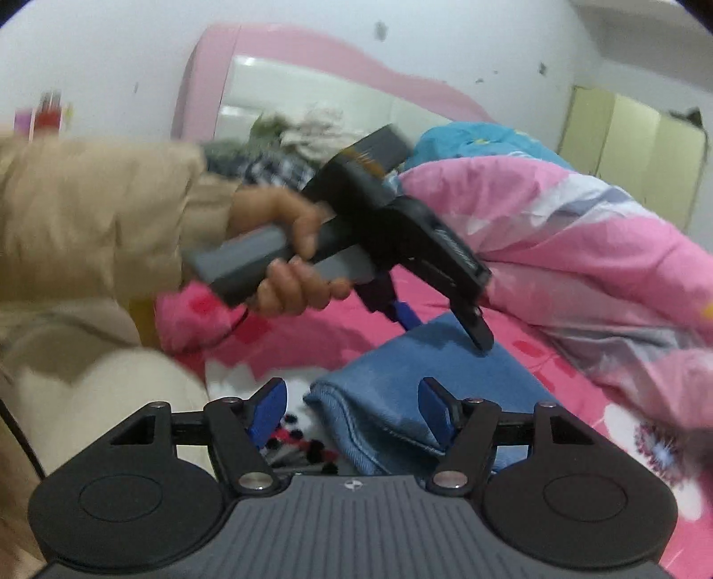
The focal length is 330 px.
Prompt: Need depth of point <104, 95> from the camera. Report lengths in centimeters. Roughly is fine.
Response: Maybe 69cm.

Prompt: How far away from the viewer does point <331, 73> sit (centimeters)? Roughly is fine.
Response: It's 99cm away.

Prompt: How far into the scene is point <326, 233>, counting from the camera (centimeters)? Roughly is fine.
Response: It's roughly 23cm from the lens.

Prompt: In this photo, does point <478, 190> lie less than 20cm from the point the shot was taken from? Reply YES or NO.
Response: NO

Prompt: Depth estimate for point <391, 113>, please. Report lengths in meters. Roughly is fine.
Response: It's roughly 1.15m from the lens.

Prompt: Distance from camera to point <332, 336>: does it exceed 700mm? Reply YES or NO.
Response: NO

